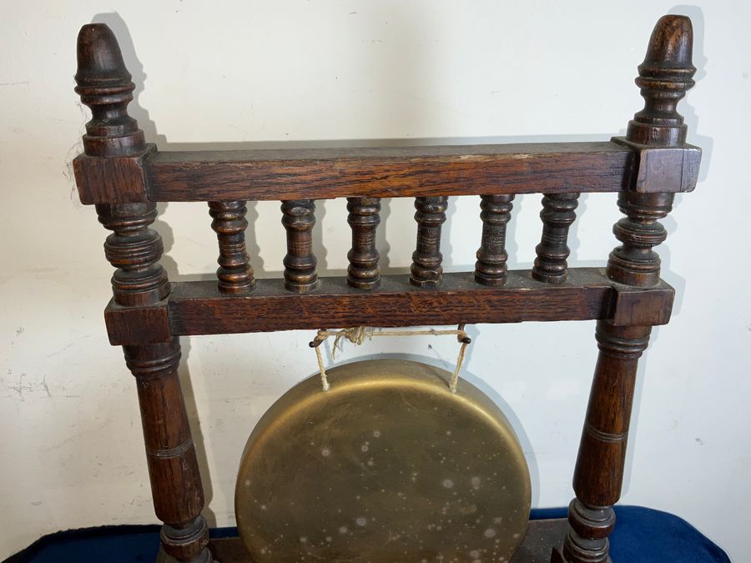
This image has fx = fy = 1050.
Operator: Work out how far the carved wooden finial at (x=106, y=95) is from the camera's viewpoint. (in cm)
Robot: About 69.5 centimeters from the camera.
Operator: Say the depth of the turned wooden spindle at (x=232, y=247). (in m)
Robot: The camera is 0.760 meters from the turned wooden spindle at (x=232, y=247).
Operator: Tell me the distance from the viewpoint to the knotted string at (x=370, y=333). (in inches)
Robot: Looks like 32.3 inches.
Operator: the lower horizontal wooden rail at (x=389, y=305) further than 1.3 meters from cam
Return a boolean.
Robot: False
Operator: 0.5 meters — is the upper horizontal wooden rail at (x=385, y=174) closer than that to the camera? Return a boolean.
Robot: False
